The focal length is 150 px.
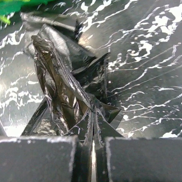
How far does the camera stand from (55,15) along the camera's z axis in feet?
0.995

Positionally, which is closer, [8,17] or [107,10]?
[107,10]

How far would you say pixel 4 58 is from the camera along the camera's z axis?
359 mm

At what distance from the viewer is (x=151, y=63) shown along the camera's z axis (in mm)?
303

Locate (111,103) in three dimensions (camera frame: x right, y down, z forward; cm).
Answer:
(4.5, 2.8, 32.7)

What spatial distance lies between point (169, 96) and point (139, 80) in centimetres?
6.8

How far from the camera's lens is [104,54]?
1.039 ft

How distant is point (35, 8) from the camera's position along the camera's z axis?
318mm

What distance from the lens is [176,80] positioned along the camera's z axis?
0.298 meters

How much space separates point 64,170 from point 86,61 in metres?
0.296

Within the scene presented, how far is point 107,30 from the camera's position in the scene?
31.0cm

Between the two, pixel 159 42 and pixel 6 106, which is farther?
pixel 6 106

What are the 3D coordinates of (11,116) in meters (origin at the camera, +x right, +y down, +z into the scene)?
(-0.196, 0.064, 0.375)

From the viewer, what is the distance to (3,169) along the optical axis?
1.20 inches

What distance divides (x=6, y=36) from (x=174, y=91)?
38.8 centimetres

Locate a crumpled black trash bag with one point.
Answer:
[61, 87]

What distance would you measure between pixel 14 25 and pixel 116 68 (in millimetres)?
249
